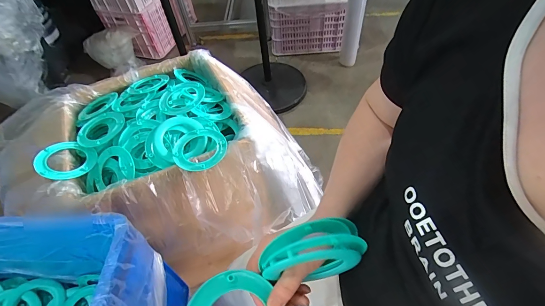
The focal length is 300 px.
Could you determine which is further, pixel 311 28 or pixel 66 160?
pixel 311 28

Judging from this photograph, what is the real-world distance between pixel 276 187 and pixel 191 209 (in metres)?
0.180

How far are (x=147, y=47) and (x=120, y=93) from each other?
1.314 m

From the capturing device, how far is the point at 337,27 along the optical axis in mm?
1776

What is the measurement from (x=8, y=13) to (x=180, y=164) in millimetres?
1368

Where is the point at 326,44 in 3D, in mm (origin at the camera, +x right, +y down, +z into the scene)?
(334, -676, 1852)

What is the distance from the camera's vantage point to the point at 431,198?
0.228m

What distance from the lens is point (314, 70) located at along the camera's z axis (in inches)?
71.00

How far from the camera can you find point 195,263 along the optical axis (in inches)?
37.72

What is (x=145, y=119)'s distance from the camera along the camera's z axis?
0.646 m

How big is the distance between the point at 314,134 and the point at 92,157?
3.261 ft

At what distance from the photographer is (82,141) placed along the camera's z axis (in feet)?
2.109

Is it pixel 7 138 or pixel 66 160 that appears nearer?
pixel 66 160

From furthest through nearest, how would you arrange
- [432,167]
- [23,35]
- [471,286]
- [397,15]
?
[397,15]
[23,35]
[432,167]
[471,286]

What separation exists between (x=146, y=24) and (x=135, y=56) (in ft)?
0.684

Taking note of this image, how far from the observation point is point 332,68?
1824 mm

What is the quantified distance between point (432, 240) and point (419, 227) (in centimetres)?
1.2

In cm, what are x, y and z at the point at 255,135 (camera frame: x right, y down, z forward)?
(-3.5, -3.5, 61.7)

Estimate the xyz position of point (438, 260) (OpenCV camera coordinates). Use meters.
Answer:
(0.121, 0.079, 0.218)

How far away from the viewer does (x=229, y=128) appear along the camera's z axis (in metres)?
0.691

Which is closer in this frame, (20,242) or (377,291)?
(377,291)

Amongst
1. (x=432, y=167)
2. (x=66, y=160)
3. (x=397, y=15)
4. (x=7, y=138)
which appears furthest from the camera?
(x=397, y=15)

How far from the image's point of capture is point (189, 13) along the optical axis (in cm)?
223.5
